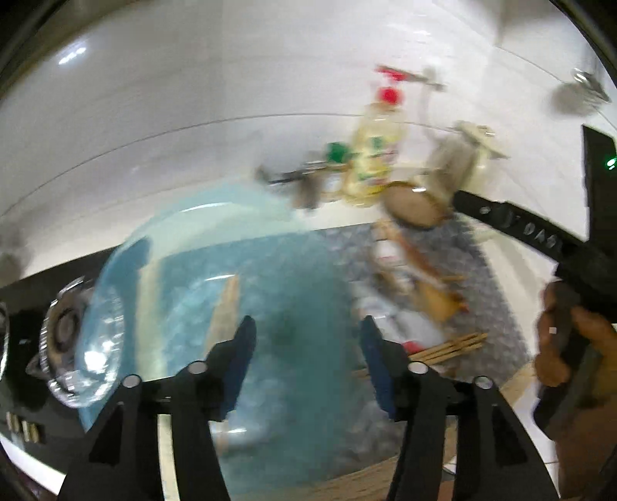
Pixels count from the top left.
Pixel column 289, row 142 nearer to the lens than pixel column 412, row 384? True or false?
False.
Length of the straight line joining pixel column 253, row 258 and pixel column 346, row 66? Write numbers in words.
Three hundred forty-six millimetres.
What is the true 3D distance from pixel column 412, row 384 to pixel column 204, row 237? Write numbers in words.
Three hundred fifty-nine millimetres.
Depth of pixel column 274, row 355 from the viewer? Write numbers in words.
Two hundred seventy millimetres.
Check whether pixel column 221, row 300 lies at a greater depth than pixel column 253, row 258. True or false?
False.
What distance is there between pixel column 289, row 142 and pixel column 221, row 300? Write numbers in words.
Two hundred eighty-six millimetres.
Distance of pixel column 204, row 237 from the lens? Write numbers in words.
Three hundred fifty-four millimetres.
